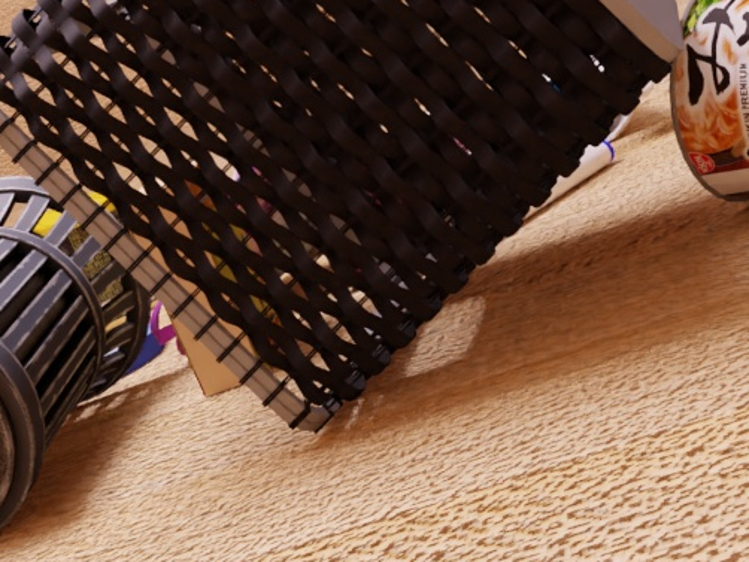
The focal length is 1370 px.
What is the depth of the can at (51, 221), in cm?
119.7
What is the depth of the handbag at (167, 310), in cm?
96.0
